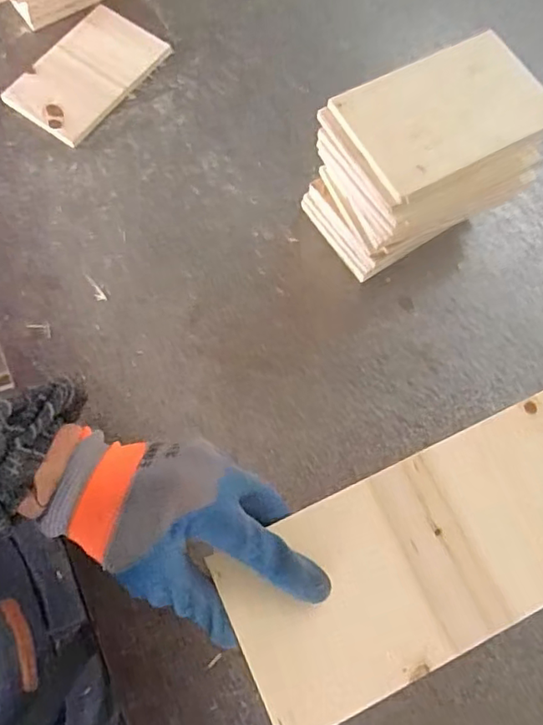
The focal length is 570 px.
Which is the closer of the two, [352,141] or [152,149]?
[352,141]

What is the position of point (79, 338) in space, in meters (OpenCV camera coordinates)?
(-0.203, -0.026, 0.606)

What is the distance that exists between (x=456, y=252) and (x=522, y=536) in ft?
1.24

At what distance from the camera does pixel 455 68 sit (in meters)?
0.53

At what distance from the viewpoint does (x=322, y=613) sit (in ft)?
1.16

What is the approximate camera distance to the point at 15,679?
1.179ft

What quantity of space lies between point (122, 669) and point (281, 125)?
61.3 cm

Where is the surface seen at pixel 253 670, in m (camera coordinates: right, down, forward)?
(-0.011, 0.180, 0.339)

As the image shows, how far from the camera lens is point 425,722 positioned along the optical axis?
49.8 centimetres

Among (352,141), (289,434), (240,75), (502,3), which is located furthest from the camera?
(502,3)

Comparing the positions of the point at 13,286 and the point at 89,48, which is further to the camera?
the point at 89,48

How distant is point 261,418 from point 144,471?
0.26 meters

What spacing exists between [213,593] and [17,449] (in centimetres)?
14.5

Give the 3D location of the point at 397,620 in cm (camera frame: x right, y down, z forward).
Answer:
(7.6, 15.6, 35.1)

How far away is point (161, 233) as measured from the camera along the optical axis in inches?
25.32

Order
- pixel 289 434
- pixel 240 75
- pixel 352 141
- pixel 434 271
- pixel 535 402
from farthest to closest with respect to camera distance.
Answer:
pixel 240 75 → pixel 434 271 → pixel 289 434 → pixel 352 141 → pixel 535 402

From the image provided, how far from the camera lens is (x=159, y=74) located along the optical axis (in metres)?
0.72

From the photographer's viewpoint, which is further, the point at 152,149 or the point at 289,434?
the point at 152,149

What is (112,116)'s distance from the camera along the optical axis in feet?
2.27

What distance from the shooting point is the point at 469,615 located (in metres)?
0.35

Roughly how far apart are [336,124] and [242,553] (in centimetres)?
37.2

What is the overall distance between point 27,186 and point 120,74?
7.23 inches

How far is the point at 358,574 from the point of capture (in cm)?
36.1
